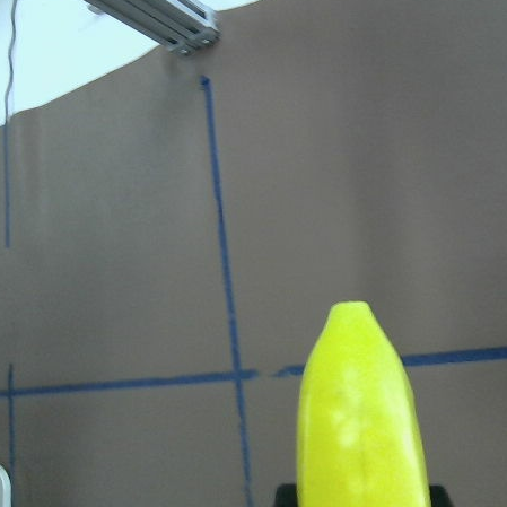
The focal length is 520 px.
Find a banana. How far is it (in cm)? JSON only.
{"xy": [361, 459], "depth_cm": 12.6}
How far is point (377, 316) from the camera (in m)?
0.48
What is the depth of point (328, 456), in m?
0.13
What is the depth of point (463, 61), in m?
0.46
